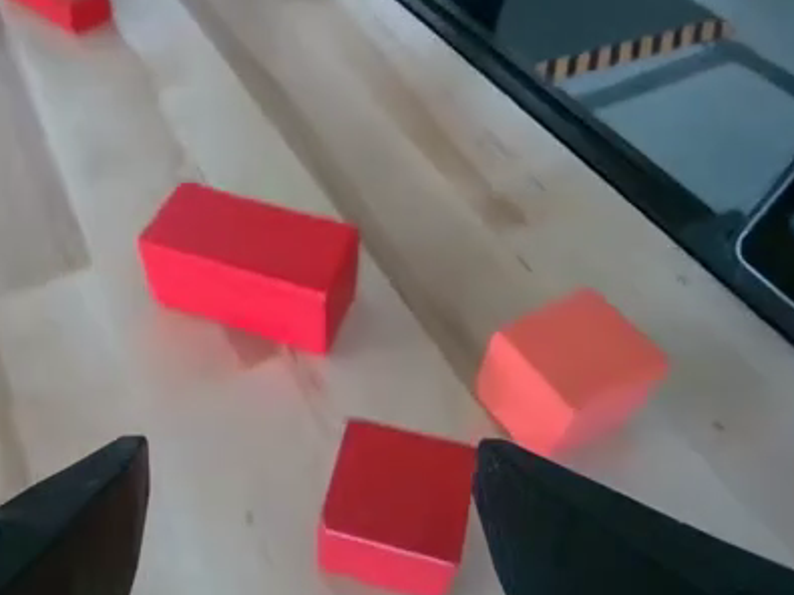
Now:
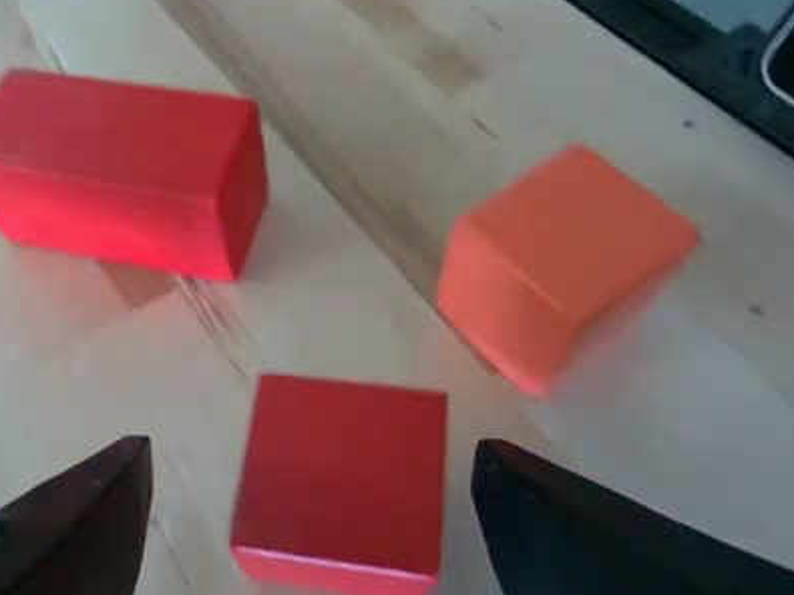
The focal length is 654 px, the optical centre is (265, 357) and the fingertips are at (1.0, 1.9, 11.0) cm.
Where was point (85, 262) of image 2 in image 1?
[214, 328]
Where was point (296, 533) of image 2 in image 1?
[365, 525]
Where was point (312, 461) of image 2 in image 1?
[381, 479]
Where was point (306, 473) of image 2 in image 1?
[376, 486]
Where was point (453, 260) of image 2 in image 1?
[489, 359]
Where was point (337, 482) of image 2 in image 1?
[396, 495]
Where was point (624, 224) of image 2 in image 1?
[613, 348]
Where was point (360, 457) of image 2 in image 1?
[414, 480]
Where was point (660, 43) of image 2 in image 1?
[666, 215]
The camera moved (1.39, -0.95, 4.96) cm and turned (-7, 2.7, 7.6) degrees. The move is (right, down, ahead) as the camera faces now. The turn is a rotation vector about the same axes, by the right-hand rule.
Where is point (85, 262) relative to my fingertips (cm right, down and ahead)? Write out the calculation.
In image 1: (214, 328)
Lens distortion: small
With the camera's turn undone = (214, 328) rotated by (7, -2.7, -7.6) degrees = (173, 256)
Parallax in x = 173 - 85 = 88 px
Pixels from centre = 173 - 265 = -92 px
Depth = (focal length × move right - pixels from centre × move ahead) / parallax = (654 × 1.39 - (-92) × 4.96) / 88 = (909.06 - (-456.32)) / 88 = 1365.38 / 88 = 15.5 cm
Right of the camera = (x - centre x) × depth / focal length = (85 - 265) × 15.5 / 654 = -4.3 cm
Down from the camera = (y - centre y) × depth / focal length = (262 - 357) × 15.5 / 654 = -2.3 cm
Offset = (right, down, depth) - fingertips = (-4.3, -2.3, 15.5) - (1.0, 1.9, 11.0) = (-5.3, -4.2, 4.5) cm
If I closed now, would that point be between the fingertips? no
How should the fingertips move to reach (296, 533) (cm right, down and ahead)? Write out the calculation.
In image 1: (365, 525)
Lens distortion: small
With the camera's turn undone = (365, 525) rotated by (7, -2.7, -7.6) degrees = (347, 429)
Parallax in y = 429 - 533 = -104 px
Pixels from centre = 429 - 357 = 72 px
Depth = (focal length × move down - pixels from centre × move ahead) / parallax = (654 × (-0.95) - 72 × 4.96) / (-104) = (-621.3 - 357.12) / (-104) = -978.42 / (-104) = 9.4 cm
Right of the camera = (x - centre x) × depth / focal length = (296 - 265) × 9.4 / 654 = 0.4 cm
Down from the camera = (y - centre y) × depth / focal length = (533 - 357) × 9.4 / 654 = 2.5 cm
Offset = (right, down, depth) - fingertips = (0.4, 2.5, 9.4) - (1.0, 1.9, 11.0) = (-0.6, 0.6, -1.6) cm
If I closed now, would that point be between the fingertips? yes
